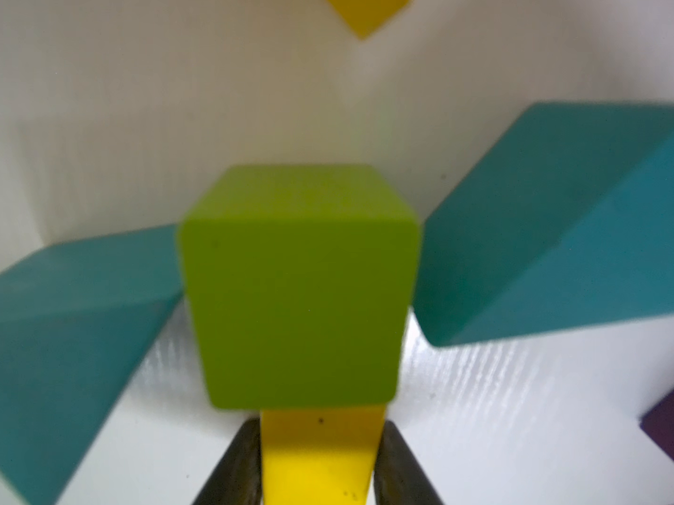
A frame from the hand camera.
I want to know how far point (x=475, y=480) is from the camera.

approximately 12 centimetres

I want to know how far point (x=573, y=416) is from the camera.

approximately 11 centimetres

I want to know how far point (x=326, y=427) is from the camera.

approximately 7 centimetres

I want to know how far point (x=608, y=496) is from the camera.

approximately 13 centimetres

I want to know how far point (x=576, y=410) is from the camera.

approximately 10 centimetres

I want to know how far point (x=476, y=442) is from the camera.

approximately 11 centimetres

